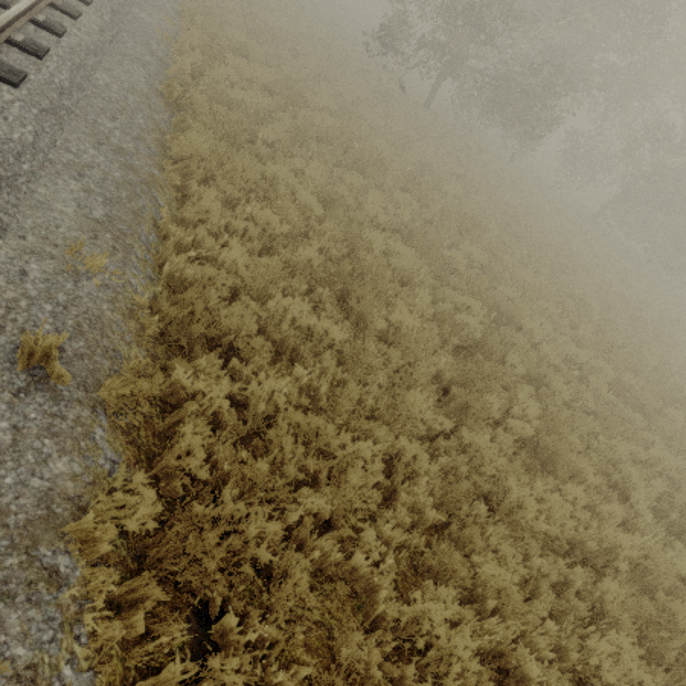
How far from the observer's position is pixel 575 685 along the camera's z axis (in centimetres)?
464

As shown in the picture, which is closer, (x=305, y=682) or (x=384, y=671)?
(x=305, y=682)

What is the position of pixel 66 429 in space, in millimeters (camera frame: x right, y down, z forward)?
(-1886, 591, 3165)

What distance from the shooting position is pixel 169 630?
2.90 metres

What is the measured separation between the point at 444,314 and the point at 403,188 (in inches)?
275

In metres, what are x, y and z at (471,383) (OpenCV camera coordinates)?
(1.91, 0.64, 7.40)

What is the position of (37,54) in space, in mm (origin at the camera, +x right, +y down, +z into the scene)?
(-4032, -3753, 6621)

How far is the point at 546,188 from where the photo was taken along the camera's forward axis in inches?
1317

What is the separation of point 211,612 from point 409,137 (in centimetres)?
1989

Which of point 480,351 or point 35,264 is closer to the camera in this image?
point 35,264

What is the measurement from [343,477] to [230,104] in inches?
372

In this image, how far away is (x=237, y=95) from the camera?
10.8 m

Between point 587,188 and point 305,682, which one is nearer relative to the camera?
point 305,682

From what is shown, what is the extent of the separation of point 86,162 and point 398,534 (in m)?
5.37

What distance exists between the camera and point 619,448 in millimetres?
8329

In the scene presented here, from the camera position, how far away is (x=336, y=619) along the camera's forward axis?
12.3 ft

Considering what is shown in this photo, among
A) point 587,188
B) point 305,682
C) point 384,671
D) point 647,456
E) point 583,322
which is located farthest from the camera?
point 587,188

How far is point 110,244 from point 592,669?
6258 mm

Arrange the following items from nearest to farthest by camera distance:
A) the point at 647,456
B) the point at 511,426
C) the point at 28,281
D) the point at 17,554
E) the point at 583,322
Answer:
the point at 17,554, the point at 28,281, the point at 511,426, the point at 647,456, the point at 583,322

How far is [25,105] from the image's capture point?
5615mm

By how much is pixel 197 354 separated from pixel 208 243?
6.31 feet

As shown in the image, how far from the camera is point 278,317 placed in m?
5.94
